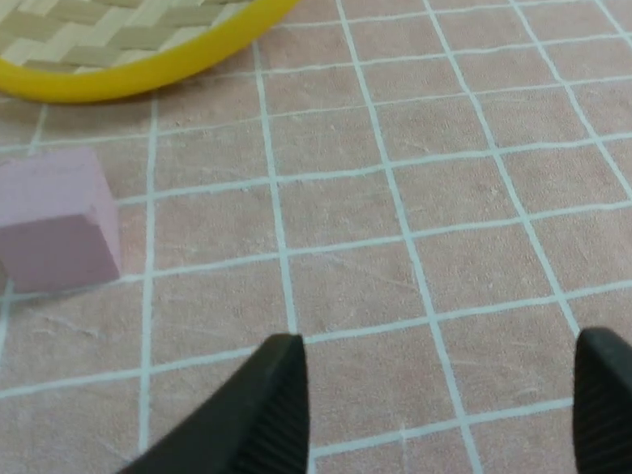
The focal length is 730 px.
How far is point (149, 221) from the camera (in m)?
0.287
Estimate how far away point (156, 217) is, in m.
0.288
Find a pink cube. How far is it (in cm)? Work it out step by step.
Location: (53, 225)
Opposite edges: (40, 154), (64, 288)
Size in the image = sqrt((64 - 40)^2 + (288 - 154)^2) = 136 px
Physical size: about 4.8 cm
Distance = focal length * physical size / size in the image = 730 * 4.8 / 136 = 25.8 cm
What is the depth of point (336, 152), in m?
0.317
